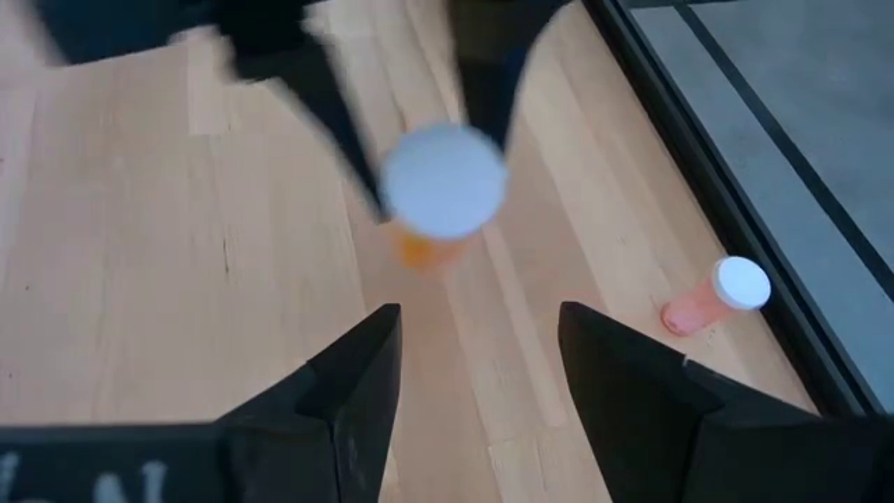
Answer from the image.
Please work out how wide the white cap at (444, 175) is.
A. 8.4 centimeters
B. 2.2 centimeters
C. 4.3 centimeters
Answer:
C
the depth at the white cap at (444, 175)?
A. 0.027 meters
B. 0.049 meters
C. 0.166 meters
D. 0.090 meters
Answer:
C
